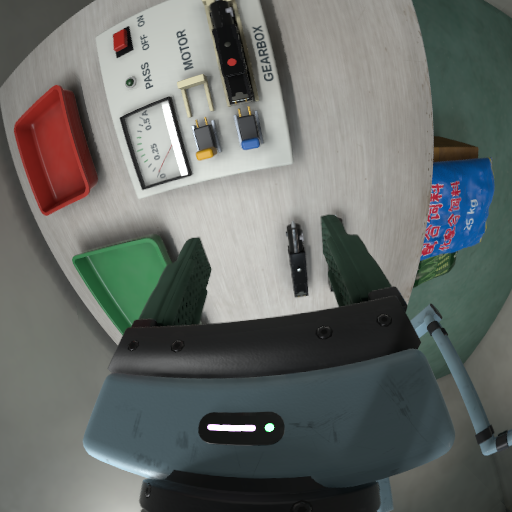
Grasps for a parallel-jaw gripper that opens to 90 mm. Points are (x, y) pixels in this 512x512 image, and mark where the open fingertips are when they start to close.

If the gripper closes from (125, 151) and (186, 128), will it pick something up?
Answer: Yes

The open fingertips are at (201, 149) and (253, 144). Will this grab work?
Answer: No

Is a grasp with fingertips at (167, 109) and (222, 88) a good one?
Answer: No

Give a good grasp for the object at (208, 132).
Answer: [[188, 141], [224, 132]]

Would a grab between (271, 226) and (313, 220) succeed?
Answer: No

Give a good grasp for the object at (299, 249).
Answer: [[282, 261], [311, 256]]

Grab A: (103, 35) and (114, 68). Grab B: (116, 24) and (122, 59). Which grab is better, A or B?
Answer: B

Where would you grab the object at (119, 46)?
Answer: [[108, 47], [136, 33]]

